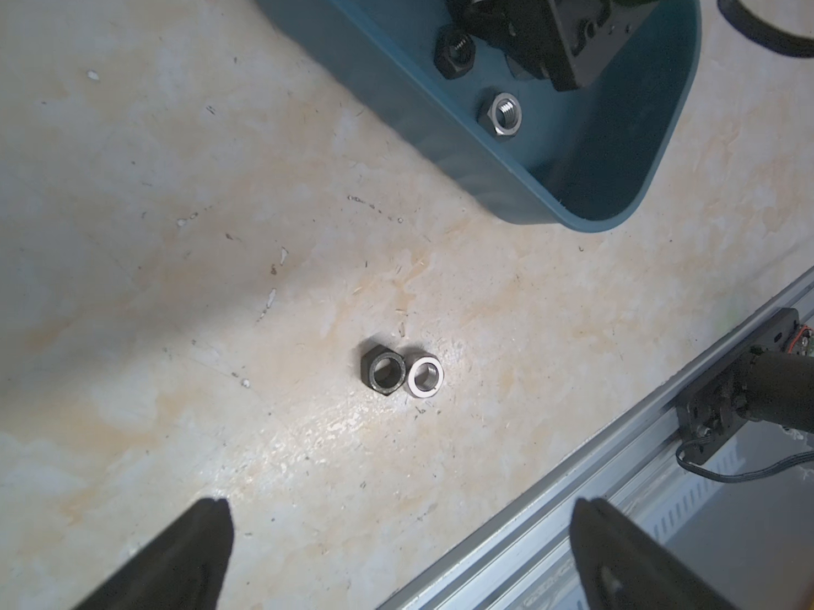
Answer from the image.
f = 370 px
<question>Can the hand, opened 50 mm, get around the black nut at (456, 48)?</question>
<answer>Yes</answer>
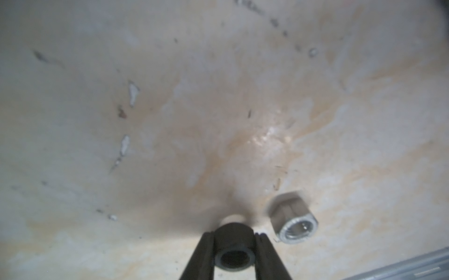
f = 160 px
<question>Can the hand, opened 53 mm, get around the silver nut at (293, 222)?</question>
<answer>Yes</answer>
